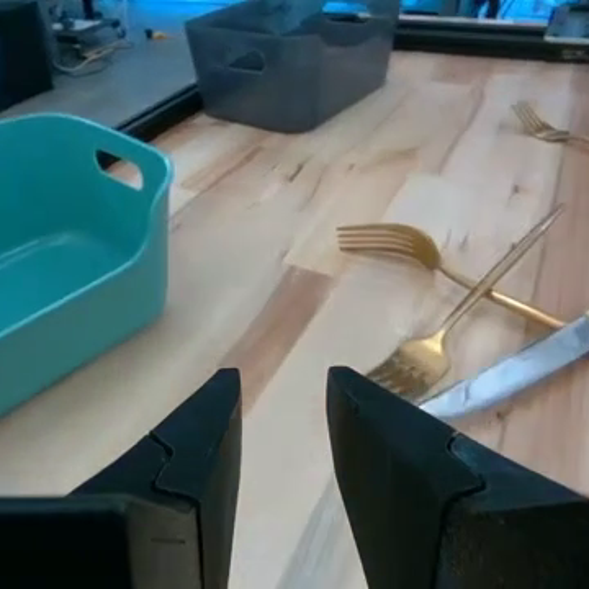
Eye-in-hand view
Should someone behind the camera, looking the same way, grab the thin fork at pixel (540, 130) with their left or right hand if they want to reach across their body?
Answer:
left
Were the thin fork at pixel (540, 130) dragged directly toward the gripper, would it drift left or right in this view?
Answer:
left
